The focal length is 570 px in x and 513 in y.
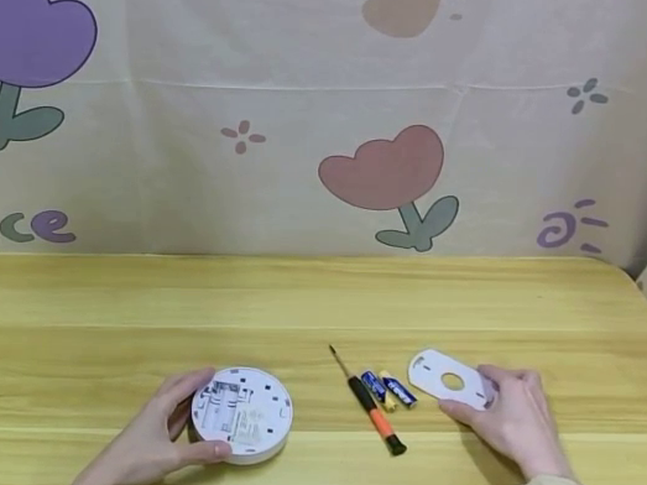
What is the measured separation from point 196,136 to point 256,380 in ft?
0.97

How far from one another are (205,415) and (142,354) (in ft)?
0.41

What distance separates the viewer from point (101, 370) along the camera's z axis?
0.61 metres

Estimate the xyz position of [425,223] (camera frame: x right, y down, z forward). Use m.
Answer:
(0.131, -0.030, 0.794)

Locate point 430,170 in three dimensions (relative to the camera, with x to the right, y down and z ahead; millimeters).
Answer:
(127, -98, 725)

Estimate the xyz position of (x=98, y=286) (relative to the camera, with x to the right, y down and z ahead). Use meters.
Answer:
(-0.287, 0.065, 0.708)

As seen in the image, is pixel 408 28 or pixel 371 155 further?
pixel 371 155

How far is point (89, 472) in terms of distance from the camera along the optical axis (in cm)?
45.9

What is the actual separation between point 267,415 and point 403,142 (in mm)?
363

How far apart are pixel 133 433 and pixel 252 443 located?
115mm

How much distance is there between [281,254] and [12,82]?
426mm

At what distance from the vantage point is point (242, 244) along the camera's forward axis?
2.555 ft

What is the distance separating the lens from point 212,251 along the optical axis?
2.562 ft

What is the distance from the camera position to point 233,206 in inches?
28.10

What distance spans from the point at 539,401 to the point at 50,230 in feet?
1.94

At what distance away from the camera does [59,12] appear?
19.10 inches

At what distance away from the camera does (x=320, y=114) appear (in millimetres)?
624

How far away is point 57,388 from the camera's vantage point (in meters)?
0.59

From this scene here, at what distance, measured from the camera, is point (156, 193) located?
2.229 feet
